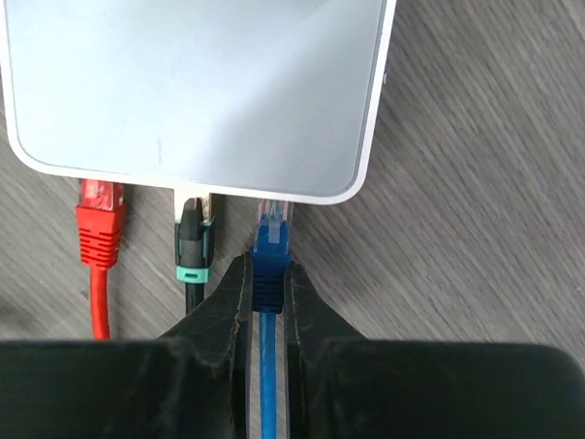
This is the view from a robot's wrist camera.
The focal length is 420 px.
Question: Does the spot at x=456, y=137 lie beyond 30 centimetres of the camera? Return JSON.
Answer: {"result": false}

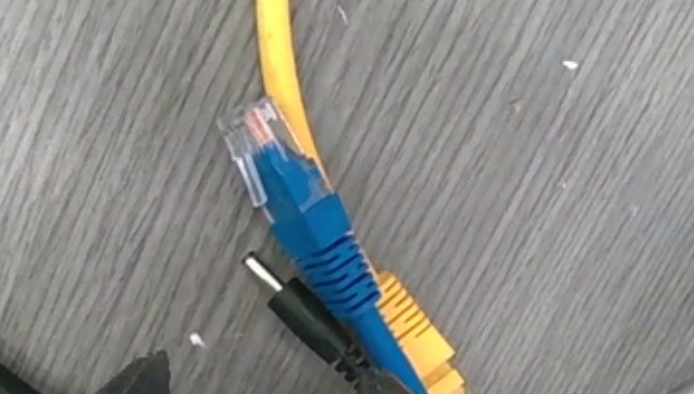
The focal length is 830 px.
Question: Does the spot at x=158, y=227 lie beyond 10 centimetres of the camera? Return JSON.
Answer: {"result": true}

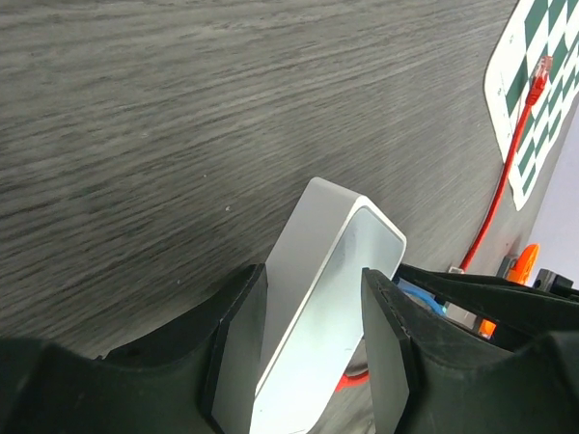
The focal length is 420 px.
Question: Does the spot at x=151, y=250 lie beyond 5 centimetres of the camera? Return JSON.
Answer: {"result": true}

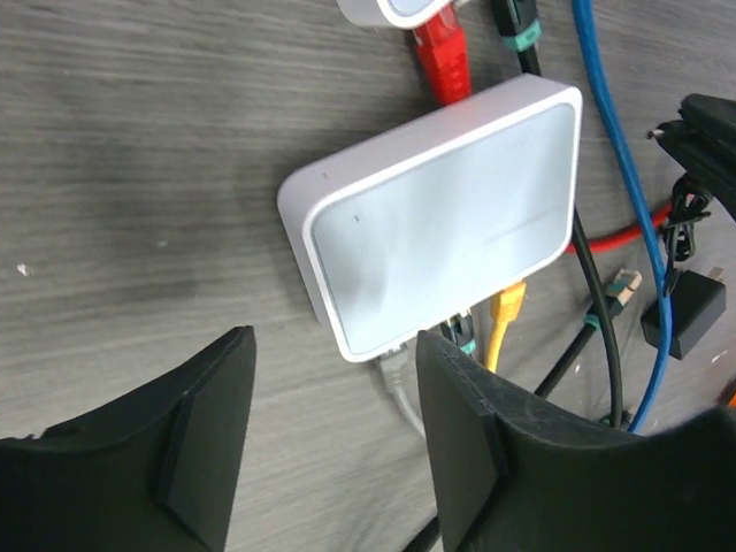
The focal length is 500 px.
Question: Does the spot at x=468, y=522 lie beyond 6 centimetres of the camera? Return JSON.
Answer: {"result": true}

